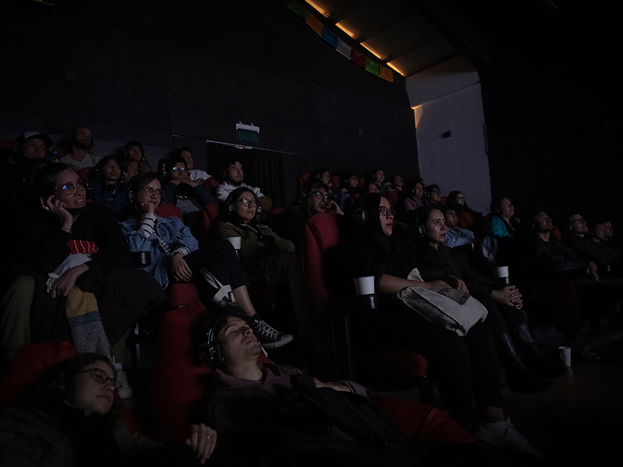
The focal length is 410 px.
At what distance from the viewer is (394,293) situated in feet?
6.22

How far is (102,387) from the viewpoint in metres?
1.27

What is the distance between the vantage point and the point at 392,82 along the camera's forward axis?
806cm

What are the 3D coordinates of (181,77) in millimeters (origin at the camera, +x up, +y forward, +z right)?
(1931, 5071, -1611)

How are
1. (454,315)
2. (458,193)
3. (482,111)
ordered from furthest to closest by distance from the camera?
(482,111)
(458,193)
(454,315)

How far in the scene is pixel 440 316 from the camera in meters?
1.64

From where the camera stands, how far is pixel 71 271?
1725 mm

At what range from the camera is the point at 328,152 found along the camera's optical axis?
6598 mm

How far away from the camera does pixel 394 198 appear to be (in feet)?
18.5

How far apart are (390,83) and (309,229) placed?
22.5ft

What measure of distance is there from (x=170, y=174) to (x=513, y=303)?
306 cm

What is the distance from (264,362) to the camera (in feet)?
5.38

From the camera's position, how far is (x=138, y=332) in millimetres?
1957

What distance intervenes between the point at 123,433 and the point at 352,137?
6.29 m

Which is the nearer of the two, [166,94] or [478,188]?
[166,94]

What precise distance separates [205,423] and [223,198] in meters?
2.64

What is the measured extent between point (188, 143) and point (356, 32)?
4163 mm

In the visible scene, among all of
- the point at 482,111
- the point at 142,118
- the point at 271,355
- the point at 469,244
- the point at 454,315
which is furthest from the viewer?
the point at 482,111

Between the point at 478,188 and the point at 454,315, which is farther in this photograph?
the point at 478,188

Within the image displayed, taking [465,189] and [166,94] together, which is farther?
[465,189]

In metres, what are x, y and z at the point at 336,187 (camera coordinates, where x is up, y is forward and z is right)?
(0.67, 5.97, 0.36)

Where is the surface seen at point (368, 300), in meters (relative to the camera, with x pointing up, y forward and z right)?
(-0.26, 1.62, 0.23)

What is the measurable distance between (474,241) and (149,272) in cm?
319
